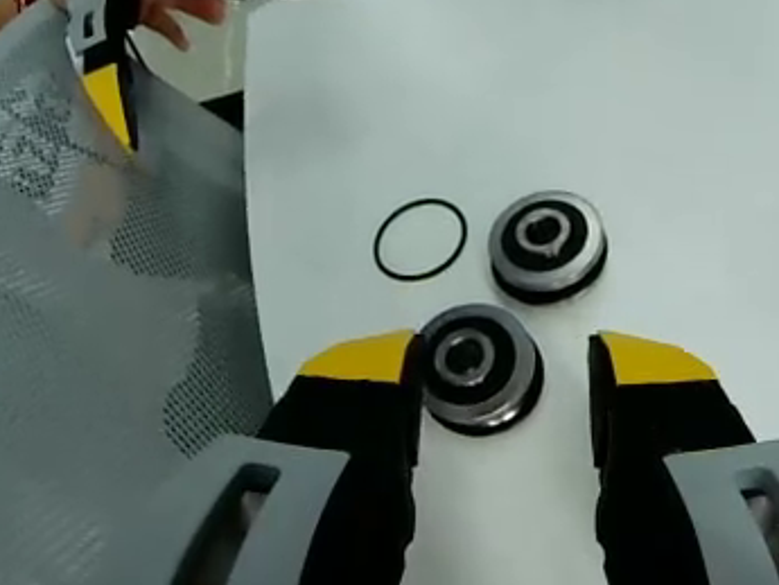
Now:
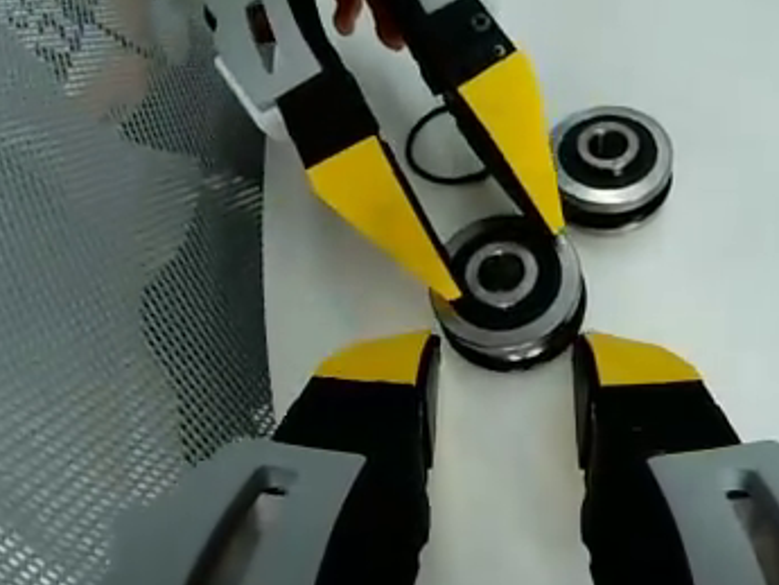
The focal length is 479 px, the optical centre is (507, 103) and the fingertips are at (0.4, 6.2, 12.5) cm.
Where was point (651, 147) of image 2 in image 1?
[582, 226]
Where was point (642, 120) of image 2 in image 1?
[571, 200]
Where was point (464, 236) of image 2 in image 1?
[430, 328]
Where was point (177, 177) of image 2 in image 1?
[176, 301]
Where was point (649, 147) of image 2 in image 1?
[580, 226]
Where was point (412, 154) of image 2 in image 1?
[379, 255]
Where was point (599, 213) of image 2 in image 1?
[544, 291]
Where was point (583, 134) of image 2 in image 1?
[520, 224]
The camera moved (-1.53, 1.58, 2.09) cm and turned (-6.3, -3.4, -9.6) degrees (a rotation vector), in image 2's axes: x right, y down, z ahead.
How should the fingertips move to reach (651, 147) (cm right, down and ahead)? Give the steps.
Same point in image 1: (582, 226)
Lens distortion: small
Without the rotation = (582, 226) rotated by (6.3, 3.4, 9.6) degrees = (592, 185)
Parallax in x = 592 - 651 = -59 px
Pixels from centre = 592 - 507 = 85 px
Depth = (focal length × move right - pixels from centre × move ahead) / parallax = (479 × (-1.53) - 85 × 2.09) / (-59) = (-732.87 - 177.65) / (-59) = -910.52 / (-59) = 15.4 cm
Right of the camera ≈ 4.8 cm
Down from the camera ≈ 1.5 cm
Offset = (right, down, depth) - fingertips = (4.8, 1.5, 15.4) - (0.4, 6.2, 12.5) = (4.4, -4.7, 2.9) cm
Between the fingers? no
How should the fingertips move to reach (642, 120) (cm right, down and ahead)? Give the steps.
Same point in image 1: (571, 200)
Lens distortion: small
Without the rotation = (571, 200) rotated by (6.3, 3.4, 9.6) degrees = (586, 159)
Parallax in x = 586 - 642 = -56 px
Pixels from centre = 586 - 507 = 79 px
Depth = (focal length × move right - pixels from centre × move ahead) / parallax = (479 × (-1.53) - 79 × 2.09) / (-56) = (-732.87 - 165.11) / (-56) = -897.98 / (-56) = 16.0 cm
Right of the camera = (x - centre x) × depth / focal length = (642 - 507) × 16.0 / 479 = 4.5 cm
Down from the camera = (y - centre y) × depth / focal length = (120 - 103) × 16.0 / 479 = 0.6 cm
Offset = (right, down, depth) - fingertips = (4.5, 0.6, 16.0) - (0.4, 6.2, 12.5) = (4.1, -5.6, 3.5) cm
Between the fingers? no
